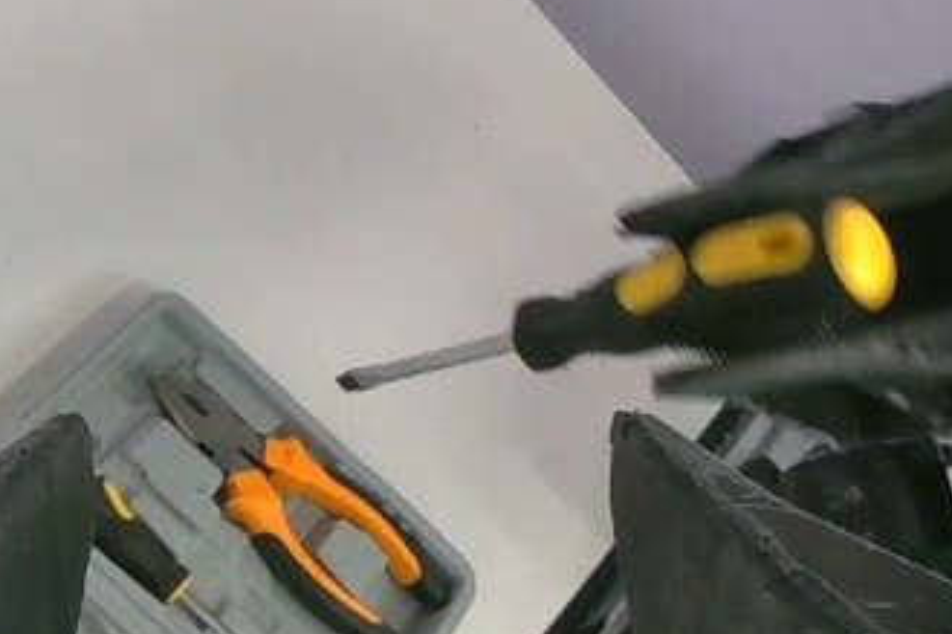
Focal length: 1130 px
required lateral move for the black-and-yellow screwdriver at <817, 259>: Right.
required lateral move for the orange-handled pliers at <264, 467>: Left.
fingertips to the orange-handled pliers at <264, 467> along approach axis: 18.0 cm.
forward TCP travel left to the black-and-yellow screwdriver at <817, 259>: 5.4 cm.
